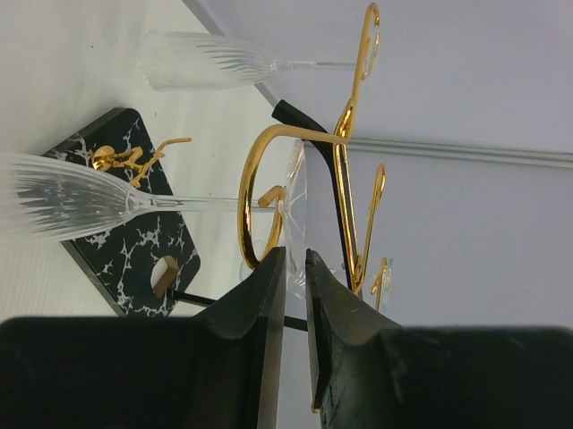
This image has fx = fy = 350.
If you measured from the camera, how much farther would pixel column 479, row 291 be than pixel column 48, row 105 in centimeters?
~57.4 cm.
If you measured from the camera, how much farther would pixel column 295, row 20 be than pixel column 362, row 309 in centimeters?
~41.6 cm.
If you measured from the camera, how much farther would pixel column 168, row 172 be than pixel column 93, row 155 in centimeters?
~13.5 cm.
How far away from the viewer does pixel column 145, row 143 sit in centimeters?
~39.2 cm.
Between pixel column 479, row 291 and pixel column 168, row 172, what's the distance in centimeters?
~80.0 cm.
